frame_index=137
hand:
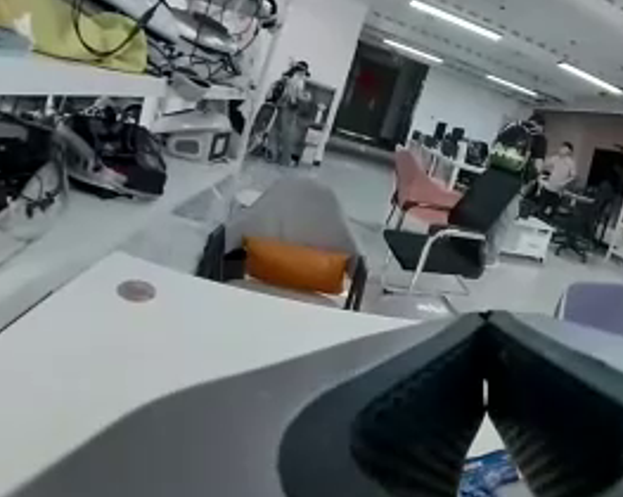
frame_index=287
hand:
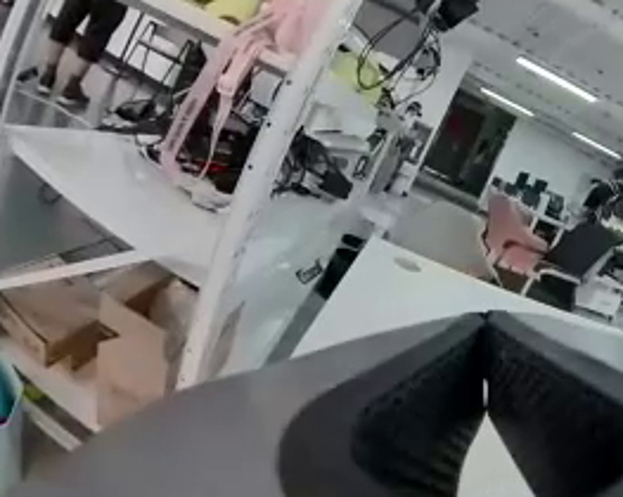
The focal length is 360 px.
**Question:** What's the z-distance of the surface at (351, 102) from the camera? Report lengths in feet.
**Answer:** 2.3

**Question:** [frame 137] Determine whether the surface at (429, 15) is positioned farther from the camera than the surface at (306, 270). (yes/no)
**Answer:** Yes.

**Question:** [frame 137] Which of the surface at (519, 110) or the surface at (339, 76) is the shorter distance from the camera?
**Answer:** surface at (519, 110)

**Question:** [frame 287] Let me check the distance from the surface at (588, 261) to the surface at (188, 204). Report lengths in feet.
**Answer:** 6.9

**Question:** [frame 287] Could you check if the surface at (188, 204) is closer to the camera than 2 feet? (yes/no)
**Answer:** No.

